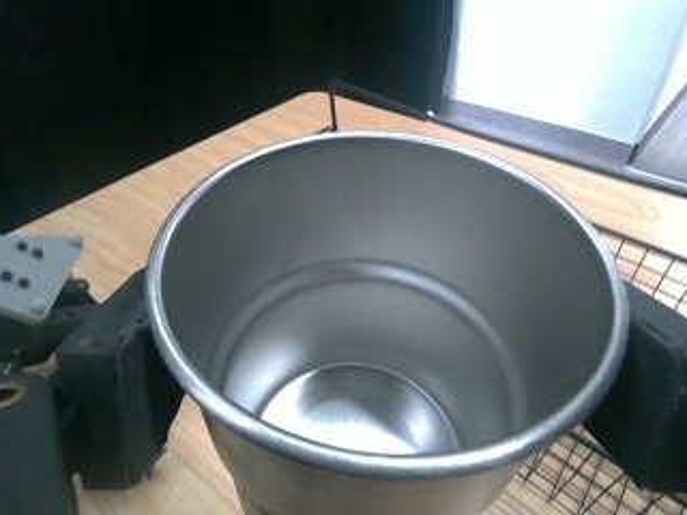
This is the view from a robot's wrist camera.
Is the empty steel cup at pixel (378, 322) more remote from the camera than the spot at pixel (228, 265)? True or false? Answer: true
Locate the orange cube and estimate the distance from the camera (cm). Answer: no orange cube visible
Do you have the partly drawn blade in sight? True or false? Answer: false
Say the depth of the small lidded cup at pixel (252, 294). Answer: no small lidded cup in this image
